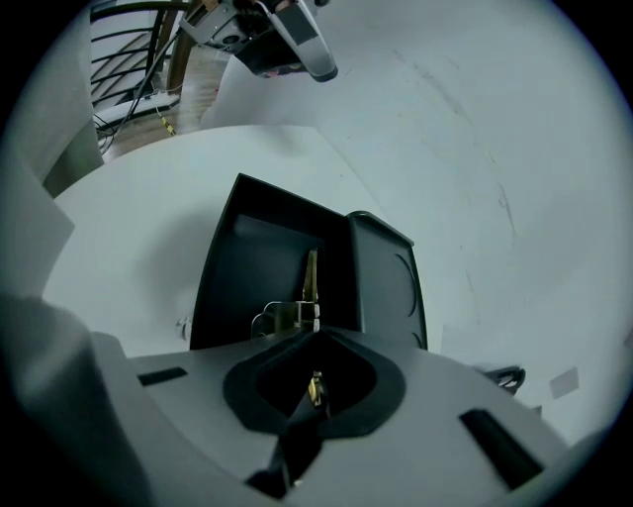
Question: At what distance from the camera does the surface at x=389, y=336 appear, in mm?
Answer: 136 mm

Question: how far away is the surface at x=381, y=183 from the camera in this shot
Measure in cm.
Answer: 35.0 cm

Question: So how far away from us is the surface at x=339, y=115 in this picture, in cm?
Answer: 29.8 cm

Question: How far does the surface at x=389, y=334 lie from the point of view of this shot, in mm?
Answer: 136 mm

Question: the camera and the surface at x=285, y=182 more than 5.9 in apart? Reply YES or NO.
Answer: YES

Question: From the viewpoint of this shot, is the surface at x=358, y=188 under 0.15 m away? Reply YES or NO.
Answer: NO

